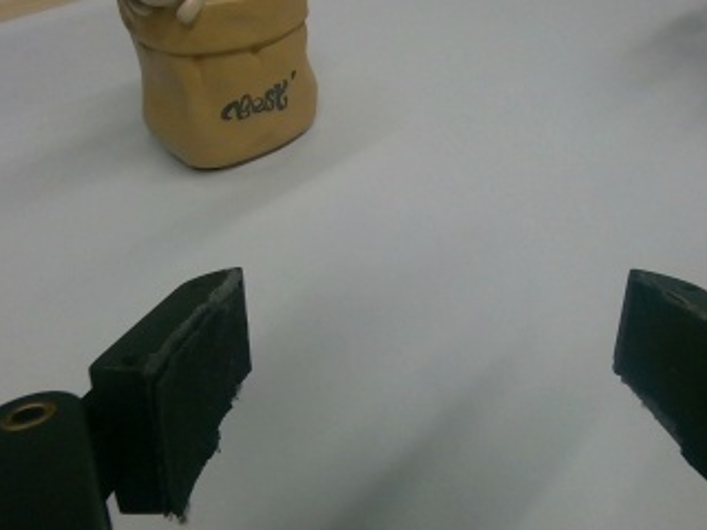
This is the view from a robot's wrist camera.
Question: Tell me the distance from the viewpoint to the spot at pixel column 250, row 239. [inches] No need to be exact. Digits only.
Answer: 9

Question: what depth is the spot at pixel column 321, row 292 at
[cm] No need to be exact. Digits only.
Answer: 20

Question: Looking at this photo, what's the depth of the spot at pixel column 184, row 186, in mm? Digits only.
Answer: 238

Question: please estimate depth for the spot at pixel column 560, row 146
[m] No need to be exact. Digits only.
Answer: 0.26

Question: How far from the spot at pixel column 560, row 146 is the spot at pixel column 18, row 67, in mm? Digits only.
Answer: 315

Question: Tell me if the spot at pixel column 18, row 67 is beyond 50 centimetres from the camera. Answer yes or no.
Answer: No

